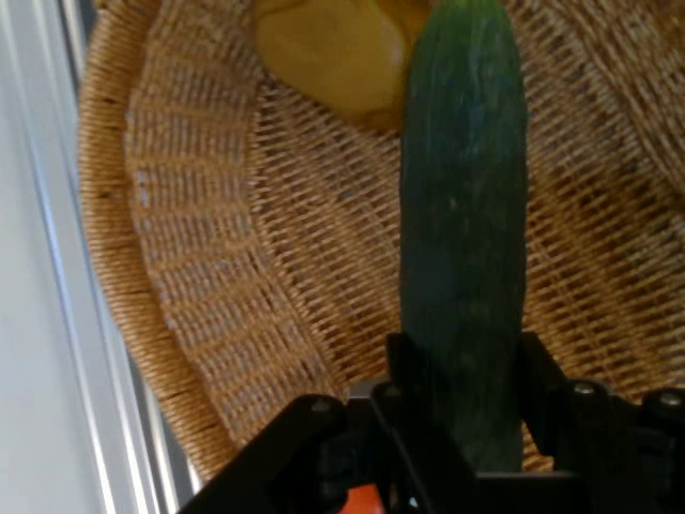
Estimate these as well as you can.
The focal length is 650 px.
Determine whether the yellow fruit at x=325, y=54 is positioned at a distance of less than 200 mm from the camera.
No

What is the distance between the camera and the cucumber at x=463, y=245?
~16.0 cm

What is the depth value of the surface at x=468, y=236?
~16.0 cm

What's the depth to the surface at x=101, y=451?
~42.7 cm

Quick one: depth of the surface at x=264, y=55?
~28.7 cm

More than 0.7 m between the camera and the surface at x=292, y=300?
No

